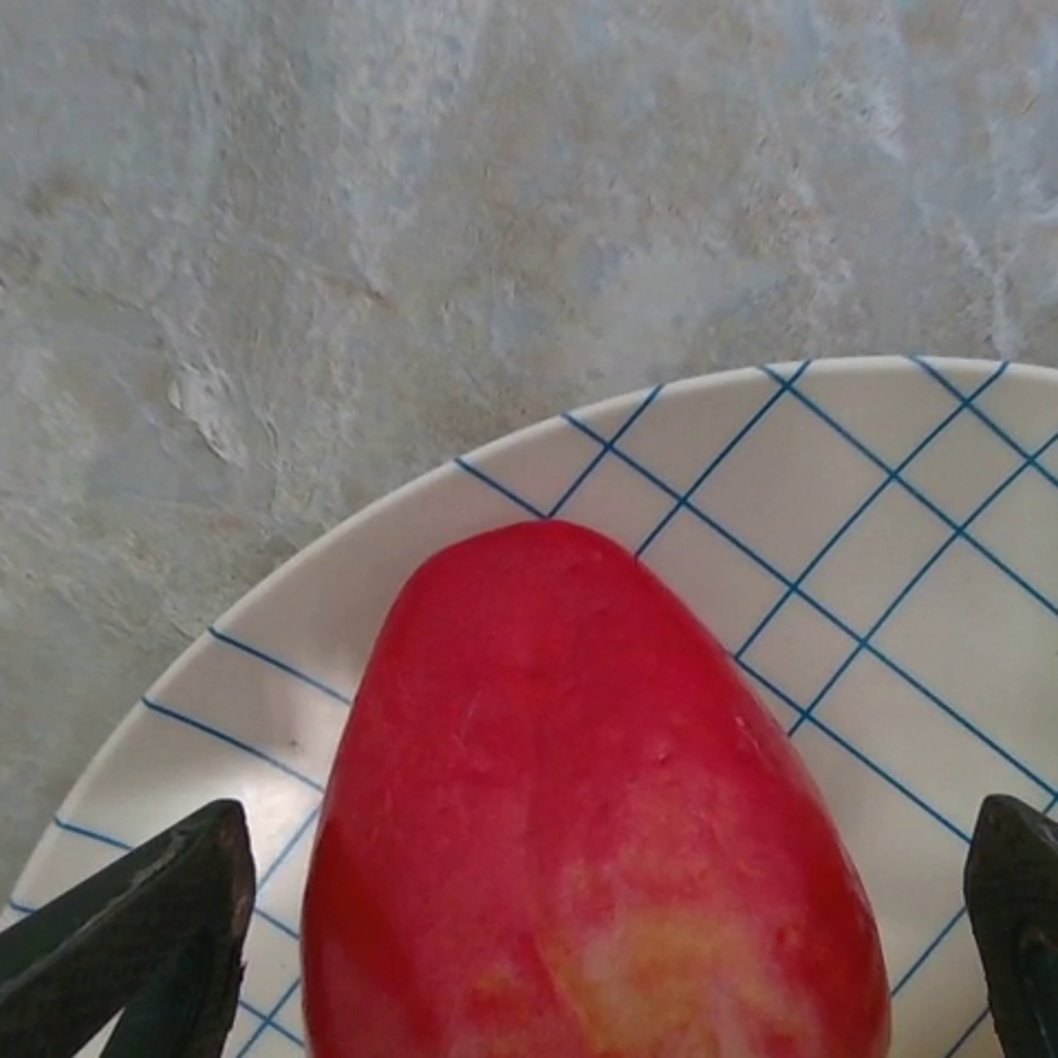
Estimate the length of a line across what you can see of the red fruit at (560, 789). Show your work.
Physical size ≈ 5.0 cm
Edge pixels: (327, 789), (816, 789)
Size in pixels = 816 − 327 = 489 px
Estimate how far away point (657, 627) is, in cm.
9.2
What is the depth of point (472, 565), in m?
0.099
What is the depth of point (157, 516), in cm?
11.8
